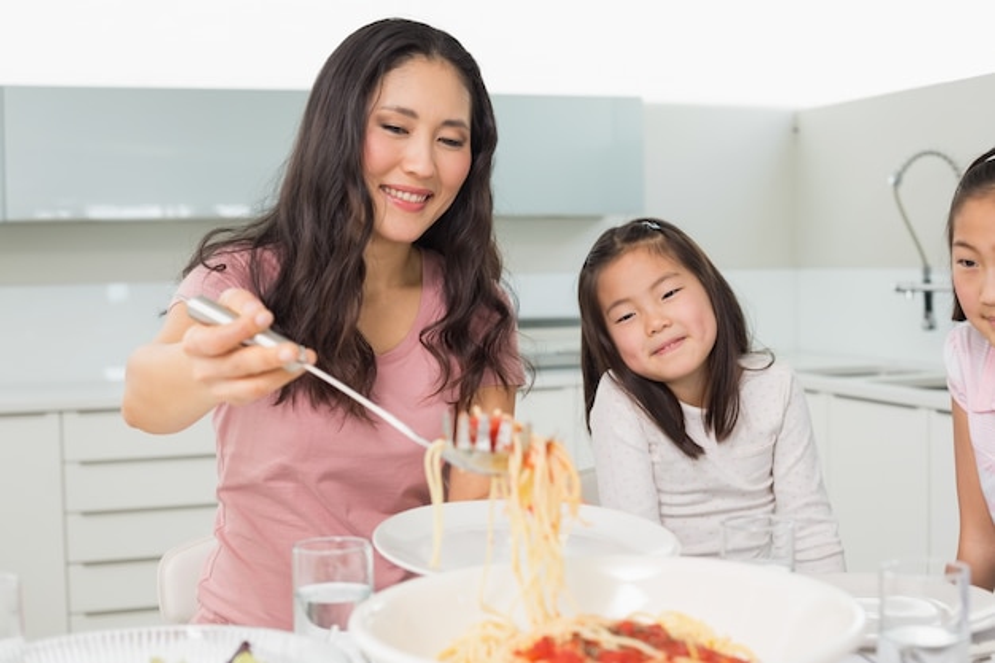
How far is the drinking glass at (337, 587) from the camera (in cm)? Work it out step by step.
Edge pixels: (326, 536), (326, 638)
Actual span ≈ 9.2 cm
Apparent span = 638 - 536 = 102 px
Focal length ≈ 1180 px
Depth = focal length · actual span / apparent span = 1180 · 9.2 / 102 = 106.4 cm
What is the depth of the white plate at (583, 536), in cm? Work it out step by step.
Edge pixels: (373, 545), (658, 524)
Actual span ≈ 32.1 cm
Apparent span = √((658 - 373)² + (545 - 524)²) = 286 px
Depth = focal length · actual span / apparent span = 1180 · 32.1 / 286 = 132.4 cm
